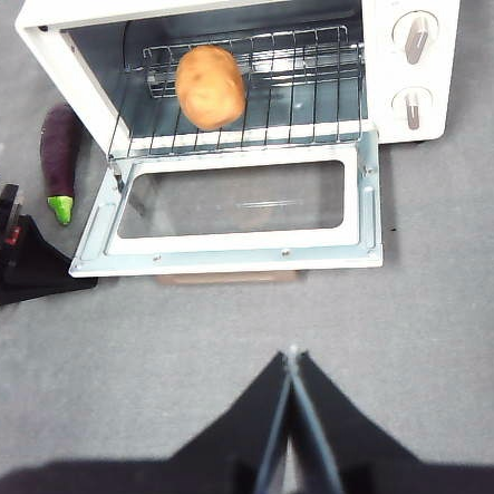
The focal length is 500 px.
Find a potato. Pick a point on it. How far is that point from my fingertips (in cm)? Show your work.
Where the fingertips would meet: at (295, 363), depth ≈ 13.4 cm
Potato: at (210, 85), depth ≈ 45.0 cm
Forward = object depth − fingertip depth = 45.0 − 13.4 = 31.6 cm
Right of the fingertips ≈ -7.6 cm
Down from the fingertips ≈ -18.7 cm
Distance = √(forward² + right² + down²) = √(31.6² + (-7.6)² + (-18.7)²) = 37.5 cm
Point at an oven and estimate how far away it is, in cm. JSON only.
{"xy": [409, 67], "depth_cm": 43.4}
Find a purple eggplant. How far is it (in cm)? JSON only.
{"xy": [59, 151], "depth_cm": 57.0}
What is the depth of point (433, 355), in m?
0.43
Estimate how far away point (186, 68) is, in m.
0.46
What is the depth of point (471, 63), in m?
0.59
